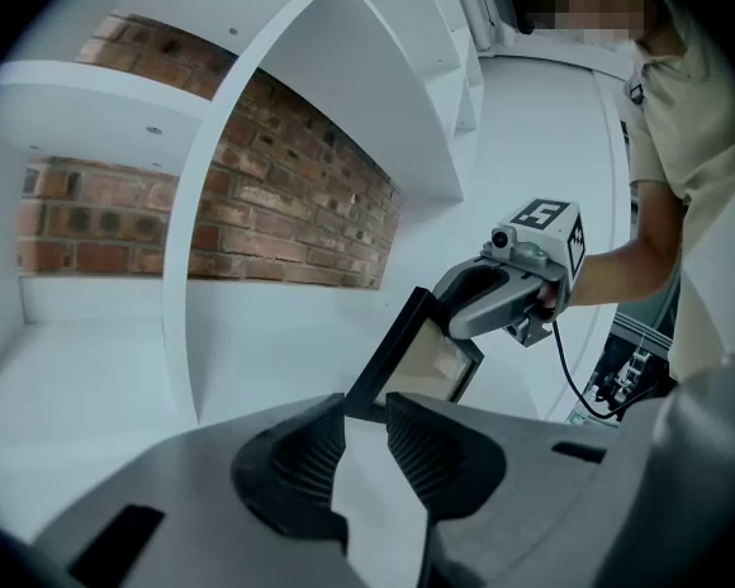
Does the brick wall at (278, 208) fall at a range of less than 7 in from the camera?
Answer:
Nope.
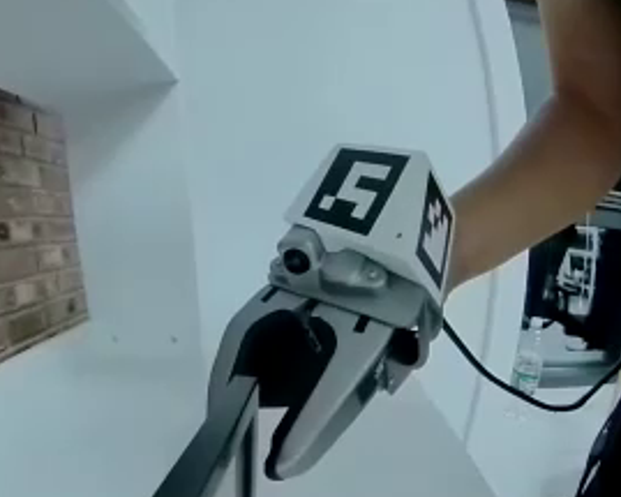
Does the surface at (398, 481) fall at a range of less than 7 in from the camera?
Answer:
Nope.
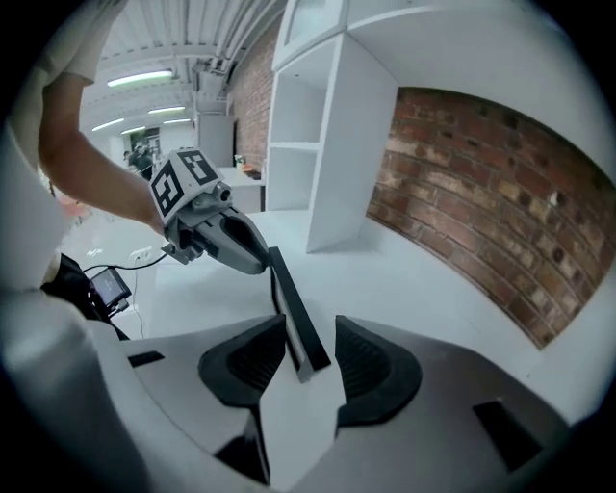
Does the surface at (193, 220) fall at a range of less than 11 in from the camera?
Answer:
Yep.
